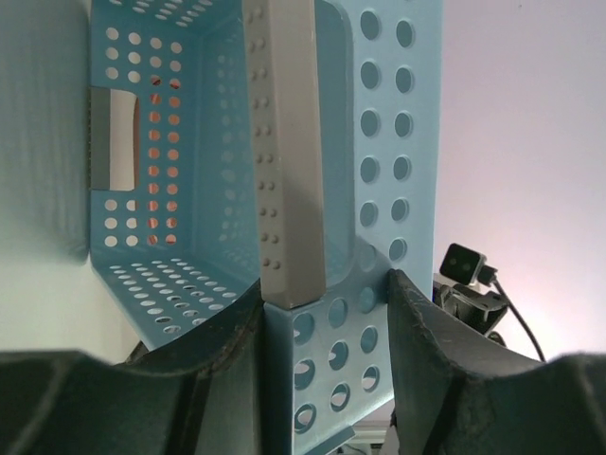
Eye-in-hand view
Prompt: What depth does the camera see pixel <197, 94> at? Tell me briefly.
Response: About 341 mm from the camera.

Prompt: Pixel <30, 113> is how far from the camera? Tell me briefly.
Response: Depth: 247 mm.

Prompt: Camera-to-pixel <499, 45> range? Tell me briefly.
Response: Approximately 697 mm.

